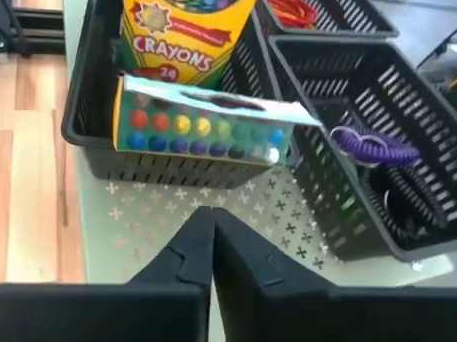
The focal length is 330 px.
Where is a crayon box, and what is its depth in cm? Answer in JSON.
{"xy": [175, 120], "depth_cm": 13.7}
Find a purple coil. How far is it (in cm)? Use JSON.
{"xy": [360, 140], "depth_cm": 23.4}
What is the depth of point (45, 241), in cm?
30.7
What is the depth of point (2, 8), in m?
0.43
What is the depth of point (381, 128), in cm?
25.1
